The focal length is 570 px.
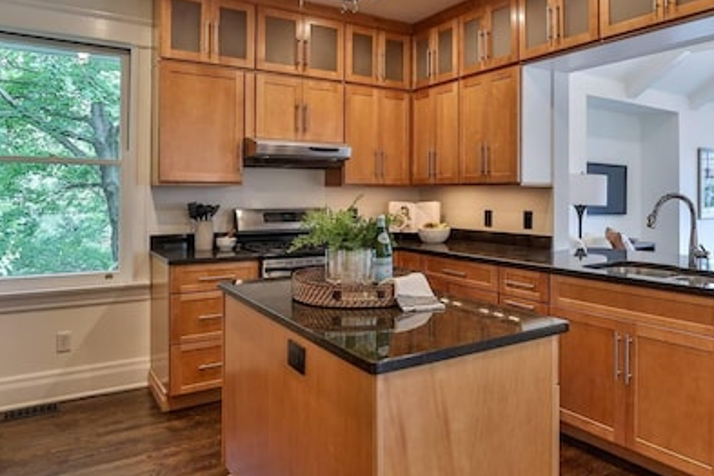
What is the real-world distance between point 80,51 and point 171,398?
2.31 m

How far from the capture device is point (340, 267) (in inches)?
76.9

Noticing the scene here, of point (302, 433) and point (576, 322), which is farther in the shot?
point (576, 322)

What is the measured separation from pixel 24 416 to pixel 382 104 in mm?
3110

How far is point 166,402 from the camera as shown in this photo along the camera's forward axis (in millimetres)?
3640

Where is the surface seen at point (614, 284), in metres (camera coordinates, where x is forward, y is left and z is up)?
(2.59, -1.23, -0.22)

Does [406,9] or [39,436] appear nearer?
[39,436]

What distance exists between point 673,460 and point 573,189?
6.22 ft

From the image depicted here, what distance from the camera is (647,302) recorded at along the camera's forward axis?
245 cm

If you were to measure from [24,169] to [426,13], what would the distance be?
2956mm

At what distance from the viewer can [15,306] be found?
3795 millimetres

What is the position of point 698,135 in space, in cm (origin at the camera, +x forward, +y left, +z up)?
(734, -478, 143)

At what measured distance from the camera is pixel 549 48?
3.28 meters

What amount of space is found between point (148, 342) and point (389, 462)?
10.2ft

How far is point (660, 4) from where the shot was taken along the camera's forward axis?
8.46 ft

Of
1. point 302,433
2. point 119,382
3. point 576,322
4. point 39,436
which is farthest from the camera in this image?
point 119,382

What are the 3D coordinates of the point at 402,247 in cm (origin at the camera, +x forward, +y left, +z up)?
(421, -35, -7)

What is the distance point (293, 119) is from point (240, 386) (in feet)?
7.80

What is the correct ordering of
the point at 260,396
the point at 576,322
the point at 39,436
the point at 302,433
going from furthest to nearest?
1. the point at 39,436
2. the point at 576,322
3. the point at 260,396
4. the point at 302,433

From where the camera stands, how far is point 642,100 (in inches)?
263

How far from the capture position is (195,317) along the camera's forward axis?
11.9 ft

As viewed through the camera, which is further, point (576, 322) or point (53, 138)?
point (53, 138)

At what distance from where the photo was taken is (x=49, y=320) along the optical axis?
3.89 m
